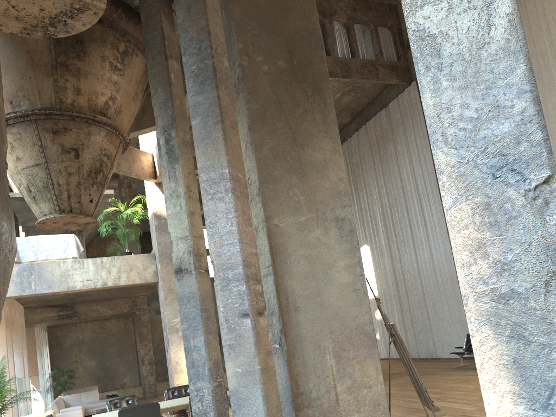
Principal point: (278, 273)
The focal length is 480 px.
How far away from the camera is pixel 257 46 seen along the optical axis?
5327 millimetres

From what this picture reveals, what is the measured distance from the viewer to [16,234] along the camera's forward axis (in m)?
18.9

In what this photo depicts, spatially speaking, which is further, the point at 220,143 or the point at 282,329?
the point at 282,329

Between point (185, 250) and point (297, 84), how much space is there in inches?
91.9

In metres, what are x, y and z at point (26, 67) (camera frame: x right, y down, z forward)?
(-3.16, -2.58, 5.98)

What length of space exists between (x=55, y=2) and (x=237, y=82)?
2.82 metres

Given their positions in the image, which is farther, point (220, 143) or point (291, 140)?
point (291, 140)

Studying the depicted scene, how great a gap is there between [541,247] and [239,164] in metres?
3.25

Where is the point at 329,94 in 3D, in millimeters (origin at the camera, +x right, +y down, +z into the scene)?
(605, -2088, 5571)

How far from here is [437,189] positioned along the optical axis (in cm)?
1443

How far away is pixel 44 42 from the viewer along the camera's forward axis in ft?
19.6

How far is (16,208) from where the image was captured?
43.6ft

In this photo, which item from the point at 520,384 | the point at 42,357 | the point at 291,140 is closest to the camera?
the point at 520,384

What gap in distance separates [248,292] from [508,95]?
9.20 feet

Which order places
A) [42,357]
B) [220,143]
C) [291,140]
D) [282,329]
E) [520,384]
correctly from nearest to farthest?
1. [520,384]
2. [220,143]
3. [282,329]
4. [291,140]
5. [42,357]

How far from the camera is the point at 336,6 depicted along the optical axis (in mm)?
14651

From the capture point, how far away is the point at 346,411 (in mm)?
4947

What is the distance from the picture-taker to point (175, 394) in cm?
957

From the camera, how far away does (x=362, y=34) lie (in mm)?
17349

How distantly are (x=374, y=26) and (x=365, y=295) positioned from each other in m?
12.8

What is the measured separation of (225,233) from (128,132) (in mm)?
4222

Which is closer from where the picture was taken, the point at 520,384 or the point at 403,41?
the point at 520,384

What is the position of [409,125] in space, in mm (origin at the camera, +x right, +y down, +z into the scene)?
(4209, -4746, 15316)
